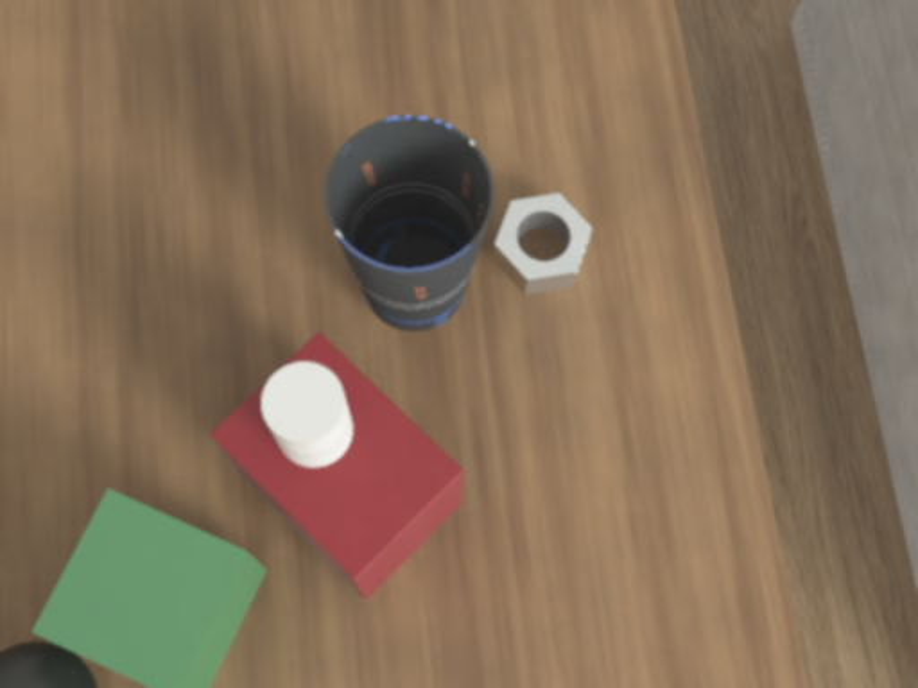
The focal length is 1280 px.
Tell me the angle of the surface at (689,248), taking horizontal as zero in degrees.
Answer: 0°
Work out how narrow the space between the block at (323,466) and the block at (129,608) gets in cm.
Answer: 1.7 centimetres
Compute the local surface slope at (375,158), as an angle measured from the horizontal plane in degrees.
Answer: 85°
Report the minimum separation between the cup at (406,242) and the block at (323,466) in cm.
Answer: 2.4 centimetres
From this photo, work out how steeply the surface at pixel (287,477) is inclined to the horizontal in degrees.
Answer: 0°
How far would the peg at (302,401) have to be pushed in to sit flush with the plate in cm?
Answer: 3.6 centimetres
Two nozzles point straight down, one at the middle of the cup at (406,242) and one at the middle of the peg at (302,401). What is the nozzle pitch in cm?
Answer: 7.8 centimetres
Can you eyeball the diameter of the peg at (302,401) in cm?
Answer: 2.4 centimetres
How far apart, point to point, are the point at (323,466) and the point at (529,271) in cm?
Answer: 11.7 centimetres
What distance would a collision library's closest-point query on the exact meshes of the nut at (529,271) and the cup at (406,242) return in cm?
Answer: 1.0 centimetres
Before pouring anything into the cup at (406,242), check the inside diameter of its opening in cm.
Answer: 5.2 centimetres
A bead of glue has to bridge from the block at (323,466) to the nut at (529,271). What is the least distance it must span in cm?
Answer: 7.5 centimetres
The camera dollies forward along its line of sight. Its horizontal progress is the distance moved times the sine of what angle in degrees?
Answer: 17°
